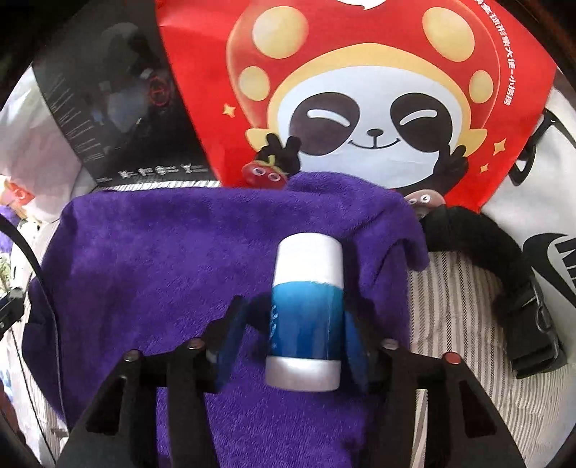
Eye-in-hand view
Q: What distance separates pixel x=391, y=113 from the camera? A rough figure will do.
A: Around 91 mm
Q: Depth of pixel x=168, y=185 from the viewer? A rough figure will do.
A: Around 193 mm
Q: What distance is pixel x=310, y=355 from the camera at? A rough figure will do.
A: Around 84 mm
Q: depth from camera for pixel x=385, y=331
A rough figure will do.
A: Around 93 mm
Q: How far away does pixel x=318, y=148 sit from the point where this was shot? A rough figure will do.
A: Around 118 mm
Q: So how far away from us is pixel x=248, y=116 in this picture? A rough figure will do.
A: Around 110 mm
